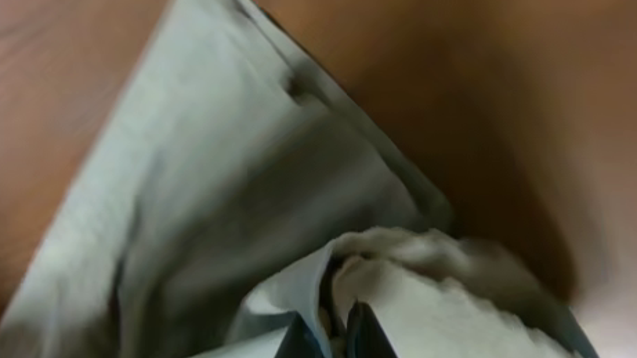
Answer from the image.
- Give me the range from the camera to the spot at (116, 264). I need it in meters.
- 0.380 meters
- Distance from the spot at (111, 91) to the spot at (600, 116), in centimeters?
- 32.8 centimeters
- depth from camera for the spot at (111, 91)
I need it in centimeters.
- 35.0 centimeters
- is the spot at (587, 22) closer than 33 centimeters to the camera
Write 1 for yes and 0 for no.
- 1
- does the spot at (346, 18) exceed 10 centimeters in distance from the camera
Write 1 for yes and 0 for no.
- 1
